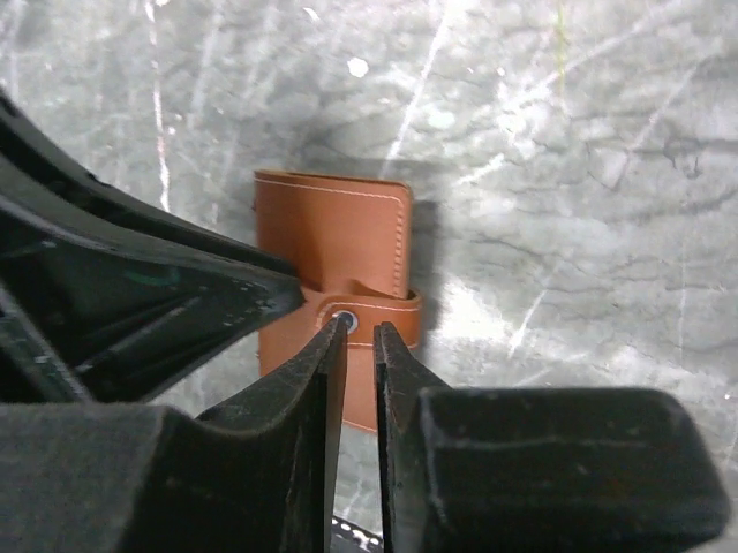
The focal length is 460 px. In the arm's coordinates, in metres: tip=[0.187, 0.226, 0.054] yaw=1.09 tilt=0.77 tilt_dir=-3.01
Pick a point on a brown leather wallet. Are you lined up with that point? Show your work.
Brown leather wallet: pixel (339, 227)
Spot straight below the gripper: (403, 301)
Gap right in the image ~ -0.028 m
Gap up in the image ~ 0.026 m
Image right, in the arm's axes = (cos(yaw), sin(yaw)) = (cos(1.09), sin(1.09)) = (0.462, 0.887)
Image up, in the arm's axes = (-sin(yaw), cos(yaw)) = (-0.887, 0.462)
Move = gap right * image right + gap up * image up = -0.028 * (0.462, 0.887) + 0.026 * (-0.887, 0.462) = (-0.036, -0.013) m
Target = tip + move = (0.187, 0.226) + (-0.036, -0.013) = (0.151, 0.213) m
Length of the move = sqrt((-0.036)**2 + (-0.013)**2) = 0.038 m
Lined up (within 0.02 m)? 0.038 >= 0.02, so no
